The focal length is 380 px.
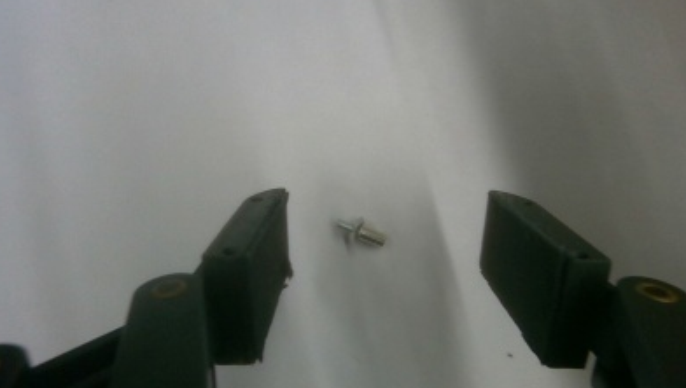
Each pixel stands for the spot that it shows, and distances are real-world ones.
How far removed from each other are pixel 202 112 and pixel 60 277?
0.227 feet

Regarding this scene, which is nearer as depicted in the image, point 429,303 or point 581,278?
point 581,278

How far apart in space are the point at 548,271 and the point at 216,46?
0.12 m

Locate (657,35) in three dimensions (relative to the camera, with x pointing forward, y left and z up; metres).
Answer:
(0.135, -0.114, 0.058)

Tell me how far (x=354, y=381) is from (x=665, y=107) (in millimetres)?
144

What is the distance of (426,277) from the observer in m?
0.12

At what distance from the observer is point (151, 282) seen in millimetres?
68

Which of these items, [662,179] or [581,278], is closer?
[581,278]

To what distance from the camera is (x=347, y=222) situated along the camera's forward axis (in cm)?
12.5

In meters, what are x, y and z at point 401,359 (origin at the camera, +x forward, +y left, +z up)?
(0.121, -0.019, -0.053)

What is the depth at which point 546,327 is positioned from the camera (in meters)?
0.07

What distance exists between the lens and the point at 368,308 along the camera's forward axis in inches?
4.84

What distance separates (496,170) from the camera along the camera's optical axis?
0.13 m

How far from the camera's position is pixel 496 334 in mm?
123

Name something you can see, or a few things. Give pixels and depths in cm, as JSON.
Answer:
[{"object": "small screw", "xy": [359, 233], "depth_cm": 12.5}]

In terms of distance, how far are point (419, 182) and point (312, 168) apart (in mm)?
36

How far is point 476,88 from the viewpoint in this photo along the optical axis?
132 mm
